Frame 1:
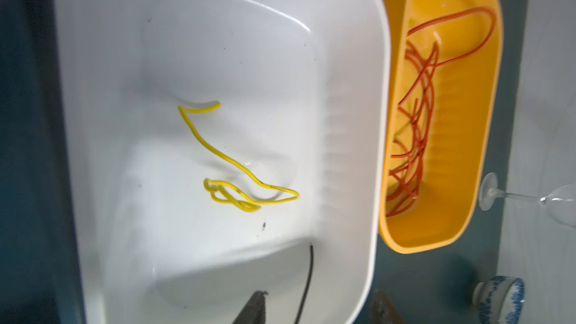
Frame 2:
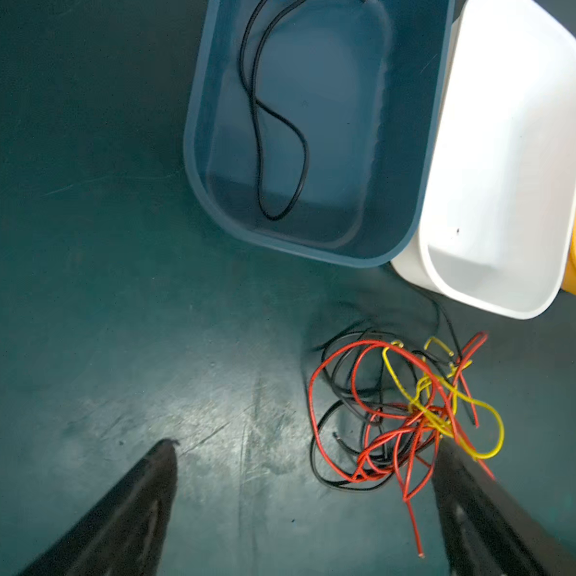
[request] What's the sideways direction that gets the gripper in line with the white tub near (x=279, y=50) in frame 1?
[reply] Left
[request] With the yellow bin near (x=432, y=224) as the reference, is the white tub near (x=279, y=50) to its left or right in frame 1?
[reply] Left
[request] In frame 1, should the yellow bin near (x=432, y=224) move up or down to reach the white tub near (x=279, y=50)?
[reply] Up
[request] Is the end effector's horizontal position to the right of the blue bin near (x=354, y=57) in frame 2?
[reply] No
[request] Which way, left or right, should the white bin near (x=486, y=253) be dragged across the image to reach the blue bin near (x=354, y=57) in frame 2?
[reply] Left
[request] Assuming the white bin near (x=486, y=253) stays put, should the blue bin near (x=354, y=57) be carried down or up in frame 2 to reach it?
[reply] Down
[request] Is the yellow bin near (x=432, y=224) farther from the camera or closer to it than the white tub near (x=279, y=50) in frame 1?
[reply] Farther
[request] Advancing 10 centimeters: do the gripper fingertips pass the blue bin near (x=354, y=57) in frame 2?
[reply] No
